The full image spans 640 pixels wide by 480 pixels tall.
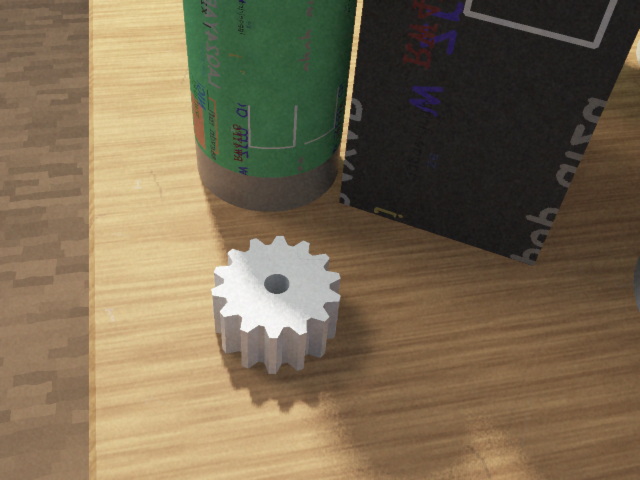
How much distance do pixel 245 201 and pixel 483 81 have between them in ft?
0.274

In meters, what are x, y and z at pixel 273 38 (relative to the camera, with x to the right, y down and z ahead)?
(-0.012, -0.051, 0.180)

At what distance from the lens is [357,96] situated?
19.8cm

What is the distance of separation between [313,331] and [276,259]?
0.89 inches

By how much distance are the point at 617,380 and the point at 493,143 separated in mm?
73

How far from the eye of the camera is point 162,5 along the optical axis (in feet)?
1.002

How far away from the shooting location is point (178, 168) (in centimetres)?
23.8

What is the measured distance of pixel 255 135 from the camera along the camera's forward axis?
20.4 cm

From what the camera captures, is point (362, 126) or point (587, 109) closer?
point (587, 109)

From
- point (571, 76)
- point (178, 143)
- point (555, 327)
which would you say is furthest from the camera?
point (178, 143)

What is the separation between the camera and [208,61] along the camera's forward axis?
192 mm

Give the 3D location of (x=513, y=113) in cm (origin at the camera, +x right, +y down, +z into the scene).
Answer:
(5.0, -3.3, 18.3)

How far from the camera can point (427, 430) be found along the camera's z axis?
0.587ft

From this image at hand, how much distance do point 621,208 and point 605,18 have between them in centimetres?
9.7

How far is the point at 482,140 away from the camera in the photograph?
0.633 ft

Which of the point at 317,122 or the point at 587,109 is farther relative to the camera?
the point at 317,122

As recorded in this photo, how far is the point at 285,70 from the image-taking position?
0.188 meters

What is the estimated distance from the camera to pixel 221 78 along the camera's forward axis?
0.193 m

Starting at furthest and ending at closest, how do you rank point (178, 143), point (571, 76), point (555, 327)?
1. point (178, 143)
2. point (555, 327)
3. point (571, 76)

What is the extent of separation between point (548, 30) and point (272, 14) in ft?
0.217

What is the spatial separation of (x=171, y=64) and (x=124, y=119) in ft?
0.122

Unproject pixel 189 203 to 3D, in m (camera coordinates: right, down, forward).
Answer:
(-0.042, -0.012, 0.227)
